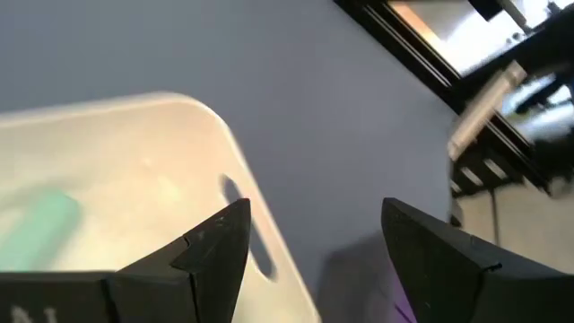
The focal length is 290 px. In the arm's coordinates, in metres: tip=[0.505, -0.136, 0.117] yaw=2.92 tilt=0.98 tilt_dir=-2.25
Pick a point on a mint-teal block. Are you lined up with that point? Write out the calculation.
Mint-teal block: at (39, 227)
Where the gripper would land if lowered vertically: (273, 234)
Gap right in the image ≈ -0.090 m
Gap up in the image ≈ 0.001 m
Image right, in the arm's axes = (cos(yaw), sin(yaw)) = (cos(2.92), sin(2.92)) = (-0.976, 0.220)
Image up, in the arm's axes = (-sin(yaw), cos(yaw)) = (-0.220, -0.976)
Move = gap right × image right + gap up × image up = -0.090 × (-0.976, 0.220) + 0.001 × (-0.220, -0.976) = (0.088, -0.021) m
New position = tip + move = (0.505, -0.136) + (0.088, -0.021) = (0.593, -0.157) m
Length of the move = √(0.088² + (-0.021)²) = 0.090 m
Lined up (within 0.02 m)? 0.090 ≥ 0.02, so no
